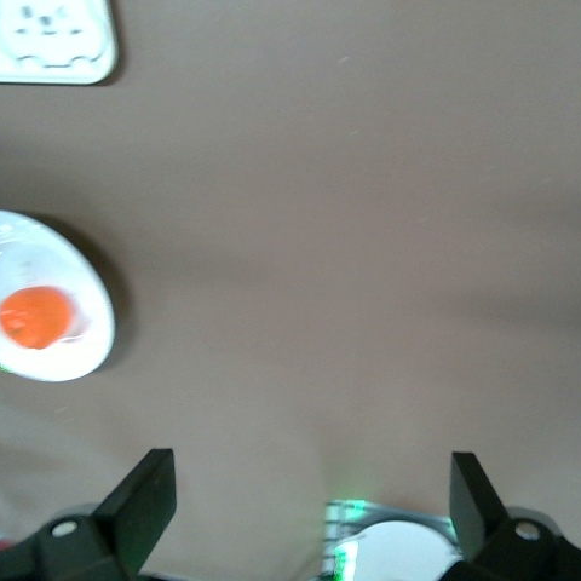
Would you say the orange is wider than 0.1 metres? (Y/N)
N

What's the distance to the plate seen at (10, 253) from the camera position? Round it.
0.56 metres

Distance of the orange from the lens? Round it.
0.53 metres

